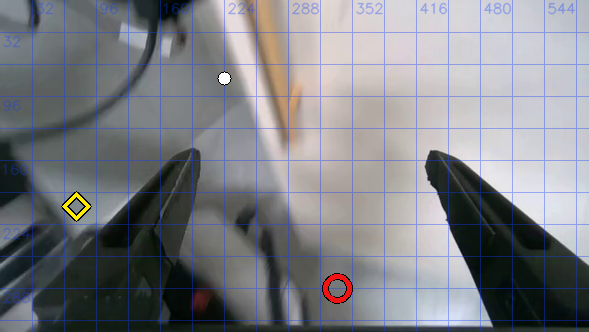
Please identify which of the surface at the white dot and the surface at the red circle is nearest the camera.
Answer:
the surface at the red circle
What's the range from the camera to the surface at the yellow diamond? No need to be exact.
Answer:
80 centimetres
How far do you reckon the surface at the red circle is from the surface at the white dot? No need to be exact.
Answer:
64 centimetres
